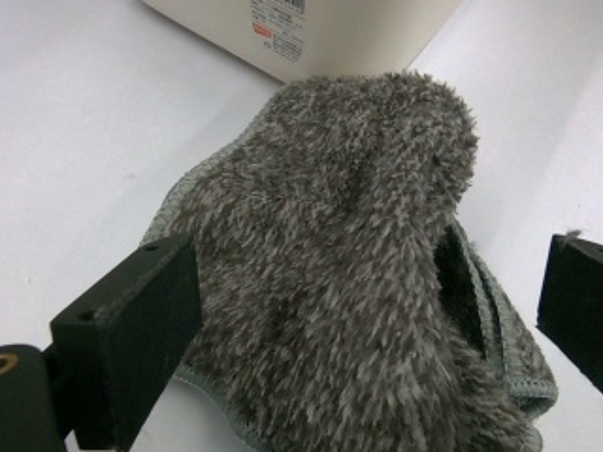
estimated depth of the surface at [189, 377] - 0.140 metres
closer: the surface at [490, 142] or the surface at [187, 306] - the surface at [187, 306]
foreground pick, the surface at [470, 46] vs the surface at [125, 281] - the surface at [125, 281]
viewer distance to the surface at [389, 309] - 0.099 metres
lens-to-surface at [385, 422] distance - 0.092 metres
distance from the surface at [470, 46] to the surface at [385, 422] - 0.235 metres
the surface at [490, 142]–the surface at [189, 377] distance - 0.184 metres
